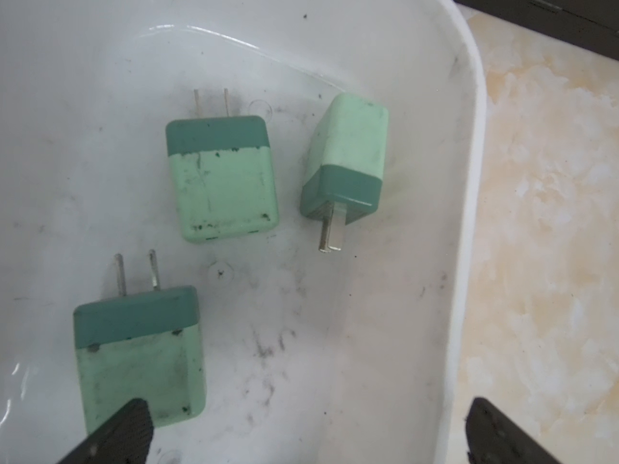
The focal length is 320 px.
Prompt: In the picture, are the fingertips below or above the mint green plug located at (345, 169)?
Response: below

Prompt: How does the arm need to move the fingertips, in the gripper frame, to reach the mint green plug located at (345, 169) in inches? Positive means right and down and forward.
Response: 0.5, -2.1, 2.5

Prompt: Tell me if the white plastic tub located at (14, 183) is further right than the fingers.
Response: no

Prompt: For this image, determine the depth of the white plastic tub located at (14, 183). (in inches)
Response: 4.4

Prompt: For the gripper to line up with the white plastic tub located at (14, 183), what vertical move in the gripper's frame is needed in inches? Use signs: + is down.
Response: -2.1

